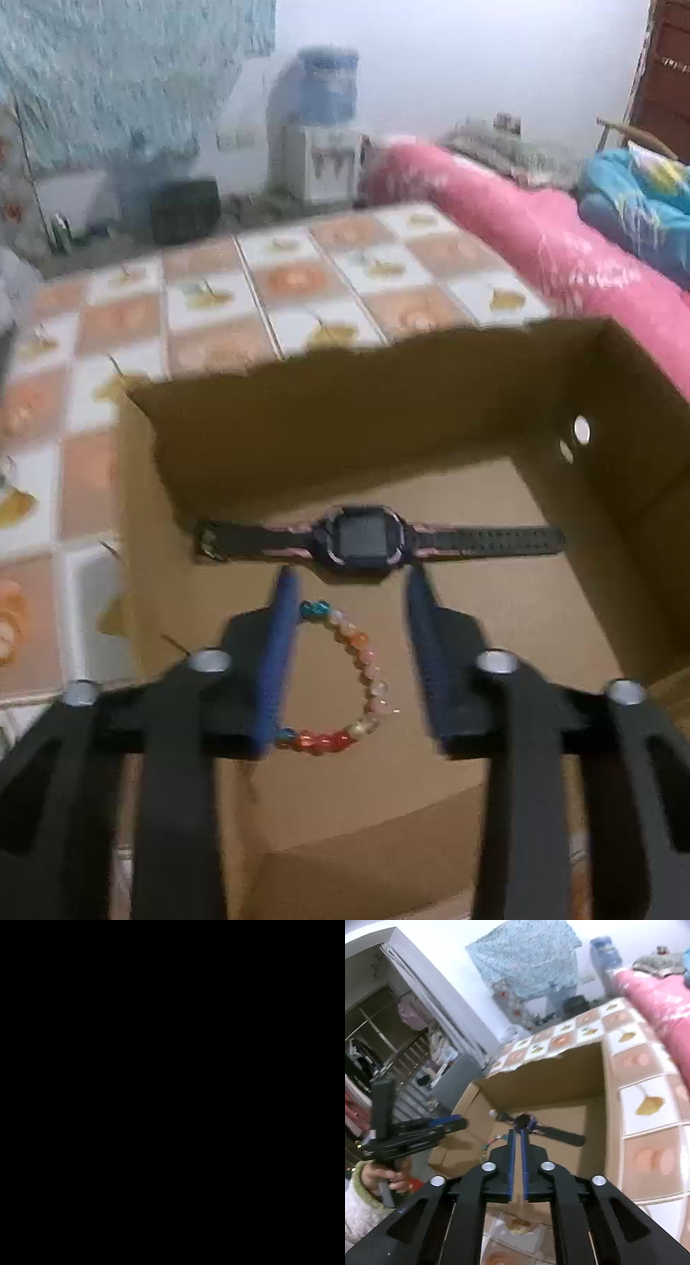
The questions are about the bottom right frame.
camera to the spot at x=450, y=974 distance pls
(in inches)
53.0 in.

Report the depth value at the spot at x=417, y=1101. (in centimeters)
221.2 cm.

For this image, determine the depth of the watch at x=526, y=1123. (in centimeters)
32.2 cm.

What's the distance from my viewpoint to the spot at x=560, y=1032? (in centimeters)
53.8 cm.

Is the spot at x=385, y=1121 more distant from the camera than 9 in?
No.

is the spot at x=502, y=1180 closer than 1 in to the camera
No.

